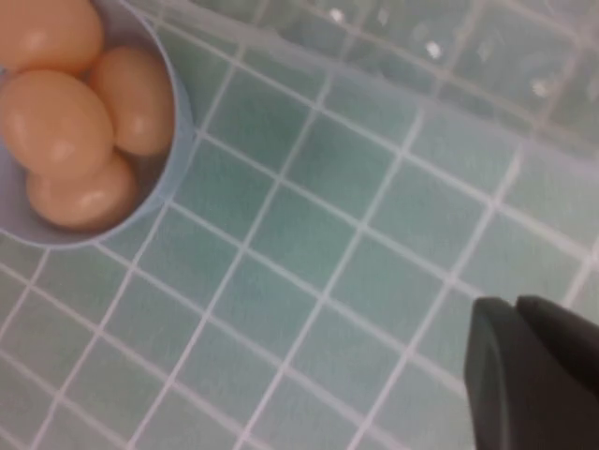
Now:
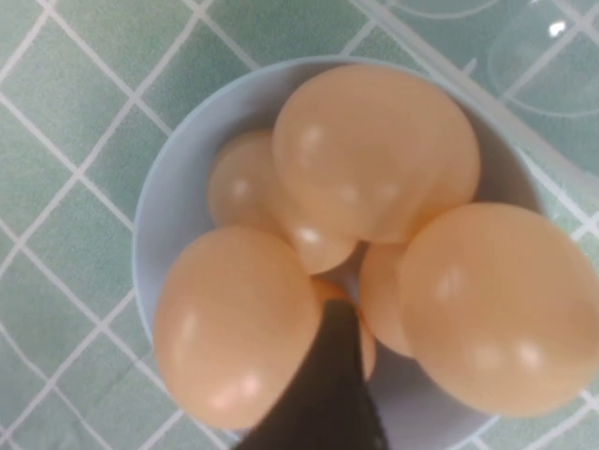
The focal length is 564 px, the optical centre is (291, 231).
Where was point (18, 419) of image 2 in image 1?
out of view
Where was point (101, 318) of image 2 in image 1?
out of view
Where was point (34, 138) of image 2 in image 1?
out of view
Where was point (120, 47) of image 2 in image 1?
out of view
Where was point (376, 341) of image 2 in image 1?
[135, 179]
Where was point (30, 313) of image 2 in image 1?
out of view
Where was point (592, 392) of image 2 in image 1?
[276, 170]
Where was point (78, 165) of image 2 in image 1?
out of view
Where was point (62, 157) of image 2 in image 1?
out of view
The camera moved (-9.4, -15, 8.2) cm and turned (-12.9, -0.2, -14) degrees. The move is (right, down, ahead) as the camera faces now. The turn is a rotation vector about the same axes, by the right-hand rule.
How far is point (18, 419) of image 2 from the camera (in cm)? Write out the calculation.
Same point in image 1: out of view, so can't triangulate
Depth ≈ 25.8 cm
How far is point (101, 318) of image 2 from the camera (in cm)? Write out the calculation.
Same point in image 1: out of view, so can't triangulate
Depth ≈ 23.8 cm
